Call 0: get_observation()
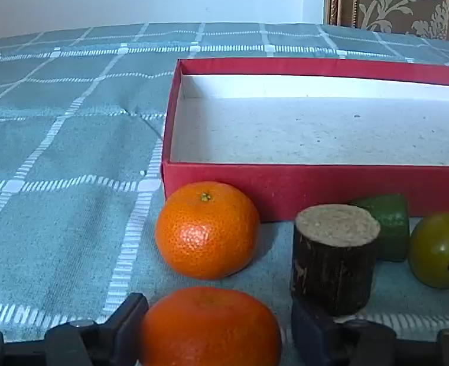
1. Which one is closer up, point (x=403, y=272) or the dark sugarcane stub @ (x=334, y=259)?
Closer: the dark sugarcane stub @ (x=334, y=259)
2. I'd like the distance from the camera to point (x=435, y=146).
Close to 302mm.
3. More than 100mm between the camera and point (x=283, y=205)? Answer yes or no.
yes
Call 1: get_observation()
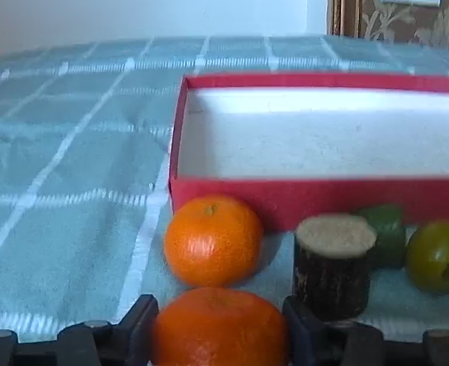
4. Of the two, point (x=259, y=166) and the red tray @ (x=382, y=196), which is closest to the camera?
The nearer one is the red tray @ (x=382, y=196).
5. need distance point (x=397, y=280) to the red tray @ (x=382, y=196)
About 45mm, straight-line.
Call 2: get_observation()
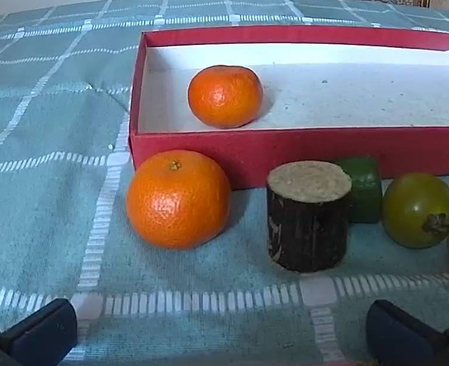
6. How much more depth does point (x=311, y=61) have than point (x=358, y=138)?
Just about 166mm.
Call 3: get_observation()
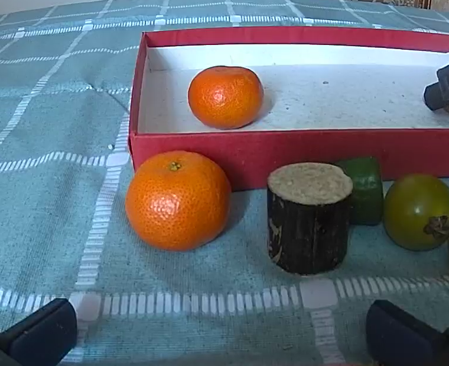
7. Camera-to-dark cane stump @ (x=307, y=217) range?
Close to 160mm.
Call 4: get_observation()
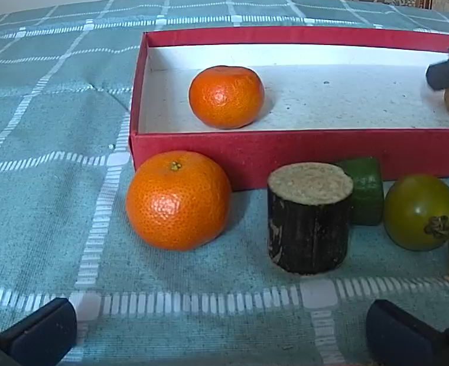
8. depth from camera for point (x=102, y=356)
Its depth is about 140mm.
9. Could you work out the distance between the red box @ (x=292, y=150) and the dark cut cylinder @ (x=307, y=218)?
I get 53mm.
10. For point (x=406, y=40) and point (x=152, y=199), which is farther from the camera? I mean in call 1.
My answer is point (x=406, y=40).
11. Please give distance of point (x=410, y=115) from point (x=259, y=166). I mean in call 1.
Estimated: 174mm.
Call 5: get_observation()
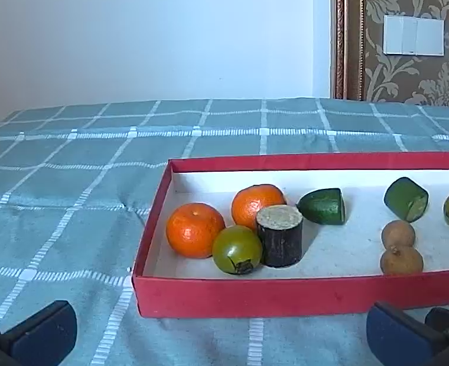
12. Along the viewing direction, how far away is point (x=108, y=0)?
It's roughly 859mm from the lens.
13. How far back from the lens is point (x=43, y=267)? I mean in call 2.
Looks like 176mm.
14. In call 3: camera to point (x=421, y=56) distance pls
I'd say 384mm.
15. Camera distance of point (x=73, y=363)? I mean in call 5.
Close to 235mm.
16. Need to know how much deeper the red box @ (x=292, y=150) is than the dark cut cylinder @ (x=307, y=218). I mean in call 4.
Roughly 45mm.
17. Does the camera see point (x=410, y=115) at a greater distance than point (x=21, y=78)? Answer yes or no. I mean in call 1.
no
